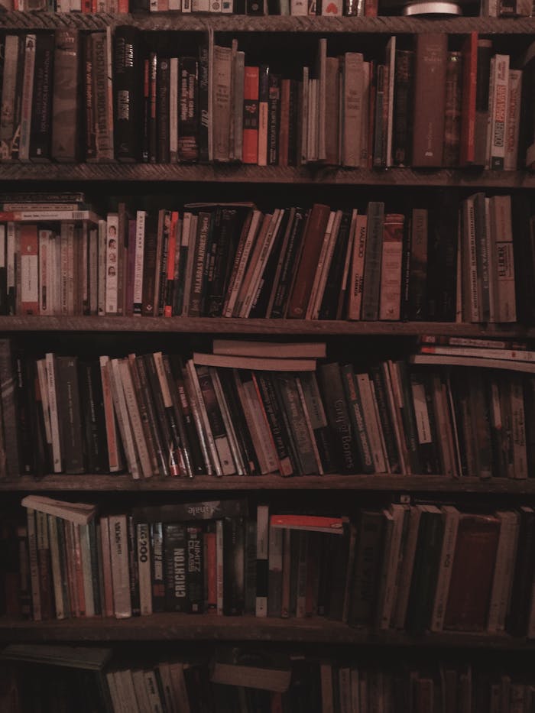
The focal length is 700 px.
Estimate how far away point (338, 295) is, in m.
1.36
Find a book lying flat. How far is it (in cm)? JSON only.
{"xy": [254, 362], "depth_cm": 135.8}
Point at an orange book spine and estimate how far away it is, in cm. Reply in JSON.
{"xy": [251, 115], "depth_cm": 131.9}
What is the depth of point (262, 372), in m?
1.38
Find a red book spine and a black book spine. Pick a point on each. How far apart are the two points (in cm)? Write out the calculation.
Red book spine: at (469, 98), depth ≈ 128.4 cm
Black book spine: at (127, 92), depth ≈ 128.8 cm
Gap across the image ≈ 62.6 cm
Depth gap = 128.8 − 128.4 = 0.4 cm
Total distance = √(gap across the image² + depth gap²) = √(62.6² + 0.4²) = 62.6 cm
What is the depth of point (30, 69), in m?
1.29
